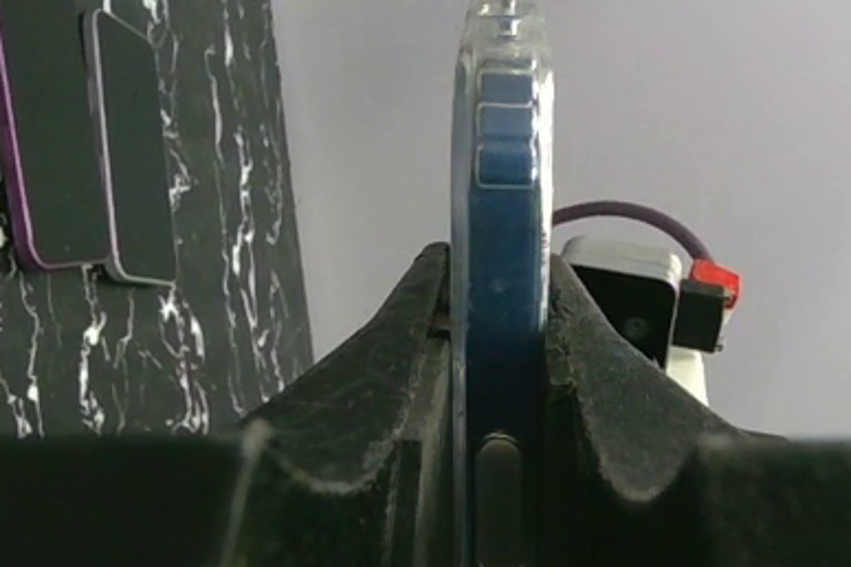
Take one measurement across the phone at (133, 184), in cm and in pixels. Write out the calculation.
Real size: about 14.7 cm
Edges: (119, 20), (142, 281)
Apparent size = sqrt((142 - 119)^2 + (281 - 20)^2) = 262 px
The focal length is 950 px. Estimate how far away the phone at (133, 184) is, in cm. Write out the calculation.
Depth = focal length * real size / apparent size = 950 * 14.7 / 262 = 53.3 cm
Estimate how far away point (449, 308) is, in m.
0.114
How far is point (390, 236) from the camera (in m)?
0.826
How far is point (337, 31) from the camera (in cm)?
85.6
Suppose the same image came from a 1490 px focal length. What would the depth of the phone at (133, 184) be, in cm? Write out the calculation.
Depth = focal length * real size / apparent size = 1490 * 14.7 / 262 = 83.6 cm
